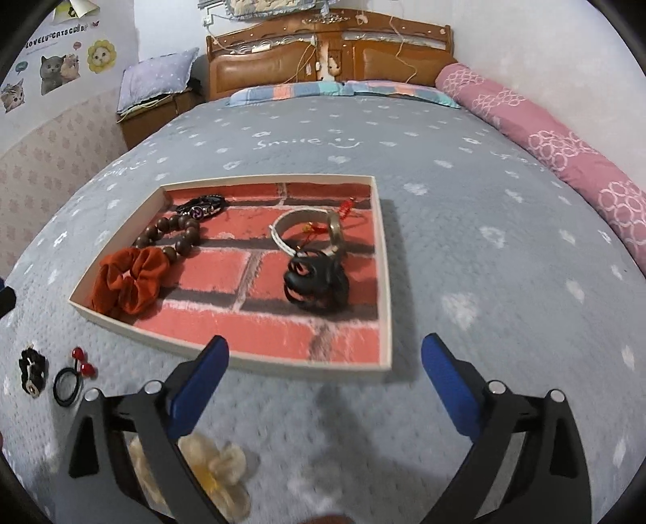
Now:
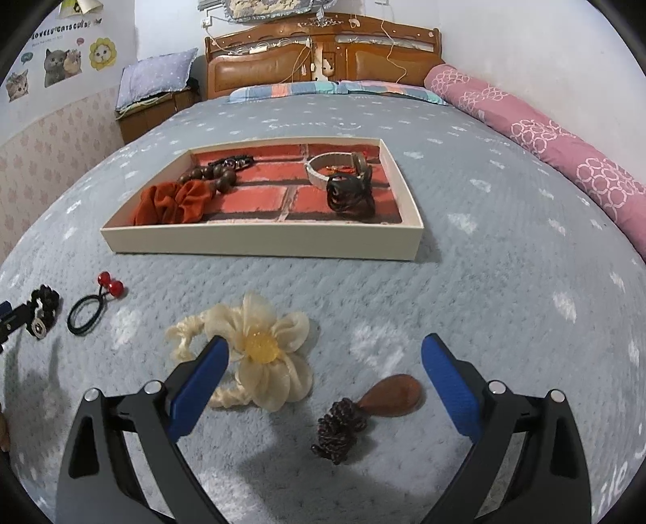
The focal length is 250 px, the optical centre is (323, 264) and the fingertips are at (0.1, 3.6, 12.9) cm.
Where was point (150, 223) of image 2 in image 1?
[106, 308]
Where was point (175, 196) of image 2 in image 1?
[131, 266]
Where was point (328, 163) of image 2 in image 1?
[303, 219]
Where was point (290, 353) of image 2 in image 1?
[227, 485]
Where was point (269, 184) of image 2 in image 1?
[233, 245]
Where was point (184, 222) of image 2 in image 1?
[138, 307]
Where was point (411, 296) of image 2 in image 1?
[366, 431]
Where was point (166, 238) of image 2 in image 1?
[121, 329]
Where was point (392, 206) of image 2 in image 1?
[371, 292]
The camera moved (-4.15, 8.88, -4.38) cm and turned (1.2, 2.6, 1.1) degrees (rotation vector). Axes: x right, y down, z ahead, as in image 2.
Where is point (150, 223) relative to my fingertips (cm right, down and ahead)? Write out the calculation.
Match in image 1: (106, 308)
Lens distortion: too large to triangulate
Estimated depth ~ 20.3 cm
Right of the camera ~ -17.4 cm
Down from the camera ~ -4.1 cm
Offset = (right, down, depth) - fingertips = (-17.4, -4.1, 20.3) - (0.1, 3.6, 12.9) = (-17.5, -7.7, 7.4) cm
Between the fingers? no
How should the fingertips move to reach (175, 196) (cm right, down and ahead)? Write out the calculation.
Match in image 1: (131, 266)
Lens distortion: too large to triangulate
Estimated depth ~ 24.1 cm
Right of the camera ~ -17.1 cm
Down from the camera ~ -7.9 cm
Offset = (right, down, depth) - fingertips = (-17.1, -7.9, 24.1) - (0.1, 3.6, 12.9) = (-17.2, -11.5, 11.2) cm
Between the fingers? no
